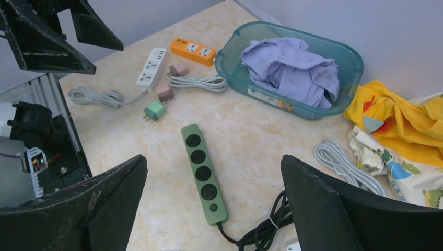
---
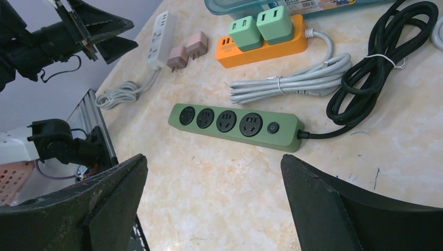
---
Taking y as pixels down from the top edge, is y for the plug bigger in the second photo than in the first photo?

no

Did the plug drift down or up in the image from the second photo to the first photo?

down

